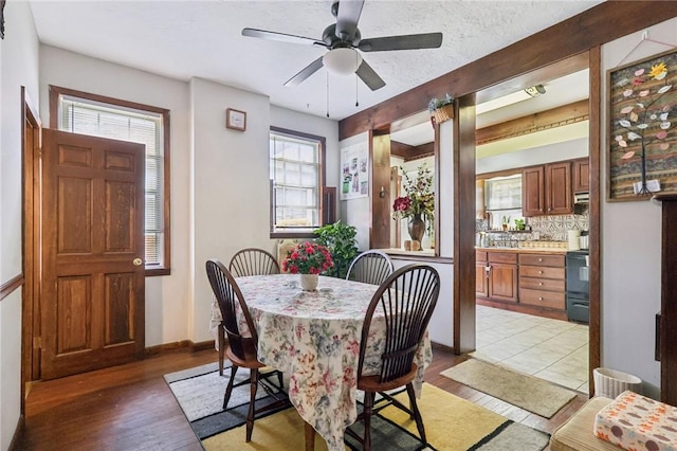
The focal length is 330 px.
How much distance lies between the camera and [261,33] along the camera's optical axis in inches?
83.0

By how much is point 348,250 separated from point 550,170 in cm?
336

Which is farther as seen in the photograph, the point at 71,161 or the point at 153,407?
the point at 71,161

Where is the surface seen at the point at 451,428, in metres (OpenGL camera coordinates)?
(0.68, -1.23, -2.02)

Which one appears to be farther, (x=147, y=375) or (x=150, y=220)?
(x=150, y=220)

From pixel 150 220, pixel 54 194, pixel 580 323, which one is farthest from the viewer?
pixel 580 323

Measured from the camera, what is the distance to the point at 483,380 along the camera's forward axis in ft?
8.77

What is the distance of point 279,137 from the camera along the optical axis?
438 cm

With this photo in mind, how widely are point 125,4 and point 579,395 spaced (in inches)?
168

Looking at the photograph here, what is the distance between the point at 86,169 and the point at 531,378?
13.6ft

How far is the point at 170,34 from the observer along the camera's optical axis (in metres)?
2.69

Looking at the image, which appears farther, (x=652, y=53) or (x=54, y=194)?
(x=54, y=194)

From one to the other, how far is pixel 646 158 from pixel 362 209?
2895mm

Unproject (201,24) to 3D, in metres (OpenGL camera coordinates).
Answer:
(-1.05, 1.54, -2.56)

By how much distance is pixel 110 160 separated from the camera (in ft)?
9.98

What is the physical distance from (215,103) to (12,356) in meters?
2.71

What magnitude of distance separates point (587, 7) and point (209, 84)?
3.34 m

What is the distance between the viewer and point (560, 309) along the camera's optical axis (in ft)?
14.8

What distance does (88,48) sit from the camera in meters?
2.91

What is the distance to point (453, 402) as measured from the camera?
2.32 meters

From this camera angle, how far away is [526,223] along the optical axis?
5562 mm

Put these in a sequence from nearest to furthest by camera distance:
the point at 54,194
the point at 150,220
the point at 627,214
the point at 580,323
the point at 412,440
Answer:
1. the point at 412,440
2. the point at 627,214
3. the point at 54,194
4. the point at 150,220
5. the point at 580,323

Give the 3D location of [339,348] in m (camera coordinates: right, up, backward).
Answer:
(0.00, -0.57, -1.54)
